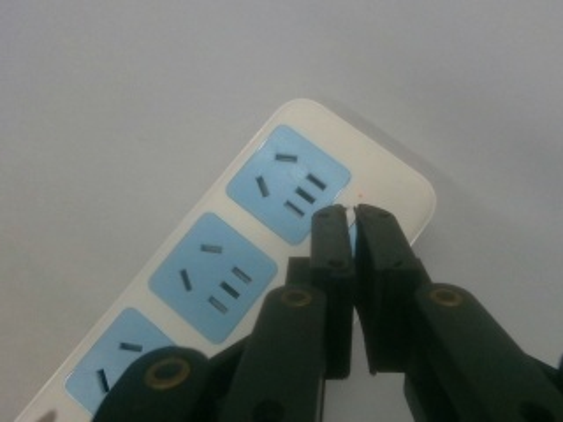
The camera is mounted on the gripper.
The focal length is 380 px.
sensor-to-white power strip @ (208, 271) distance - 0.136 metres
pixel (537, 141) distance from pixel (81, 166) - 0.206 metres
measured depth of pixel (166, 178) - 0.176 metres
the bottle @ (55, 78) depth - not in frame
